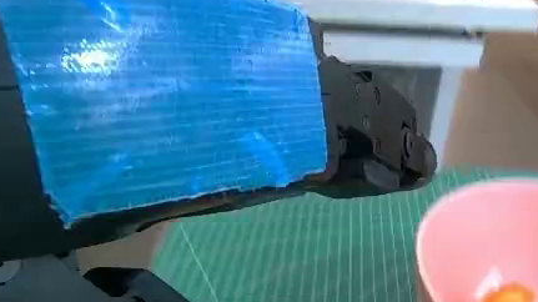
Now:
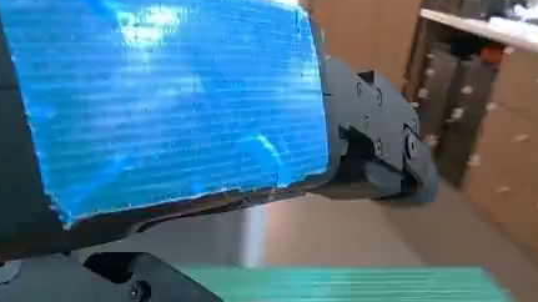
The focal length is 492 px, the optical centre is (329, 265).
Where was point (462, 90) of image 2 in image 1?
out of view
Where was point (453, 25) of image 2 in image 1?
out of view
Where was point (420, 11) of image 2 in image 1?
out of view
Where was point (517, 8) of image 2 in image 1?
out of view
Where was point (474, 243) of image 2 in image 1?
out of view
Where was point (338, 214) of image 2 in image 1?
[514, 145]
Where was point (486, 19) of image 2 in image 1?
out of view
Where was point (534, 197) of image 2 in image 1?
out of view
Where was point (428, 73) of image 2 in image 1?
out of view
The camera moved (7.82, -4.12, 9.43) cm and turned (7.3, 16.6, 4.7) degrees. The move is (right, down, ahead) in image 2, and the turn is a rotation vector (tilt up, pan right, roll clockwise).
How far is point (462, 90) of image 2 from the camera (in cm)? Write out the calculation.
In image 1: out of view, so can't triangulate
Depth by eye ~ 243.9 cm
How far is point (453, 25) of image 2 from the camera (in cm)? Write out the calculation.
In image 1: out of view, so can't triangulate
Depth by eye ~ 249.3 cm
